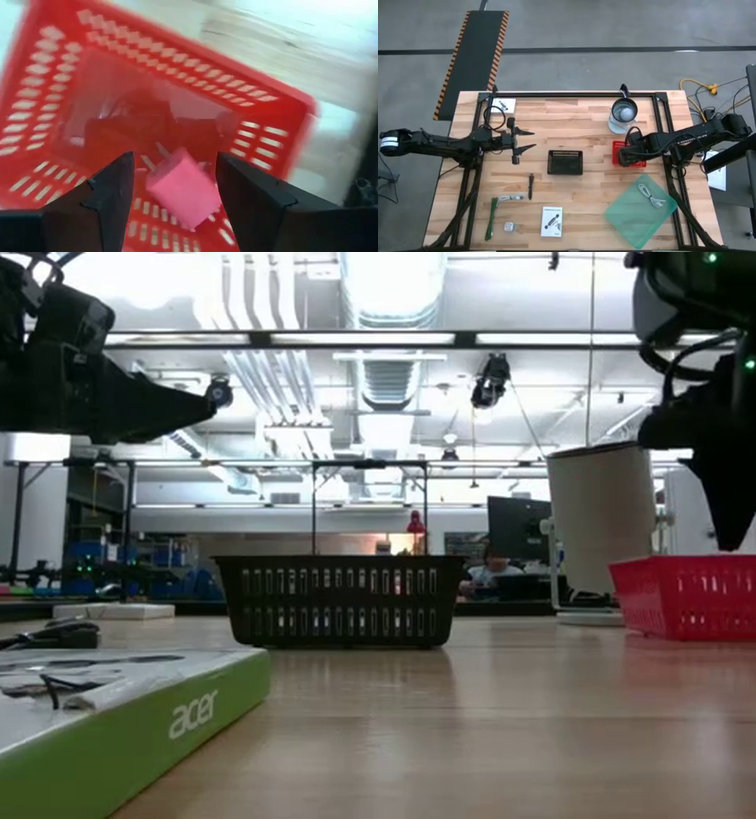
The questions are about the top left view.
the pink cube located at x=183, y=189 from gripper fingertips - 0.037 m
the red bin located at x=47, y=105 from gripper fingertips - 0.096 m
